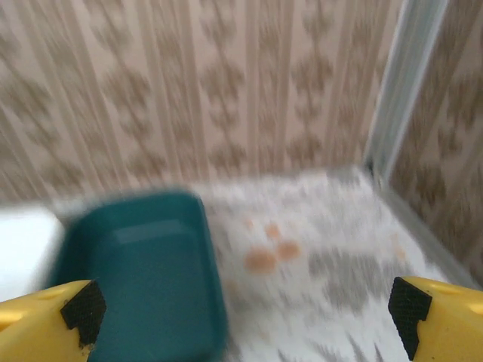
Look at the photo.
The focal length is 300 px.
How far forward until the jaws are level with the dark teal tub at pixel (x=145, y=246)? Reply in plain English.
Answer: Roughly 25.0 cm ahead of the tips.
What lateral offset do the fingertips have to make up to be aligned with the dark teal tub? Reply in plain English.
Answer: Roughly 13.1 cm to the left.
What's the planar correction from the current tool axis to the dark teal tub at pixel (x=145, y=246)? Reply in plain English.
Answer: Shift 13.1 cm to the left and 17.4 cm down.
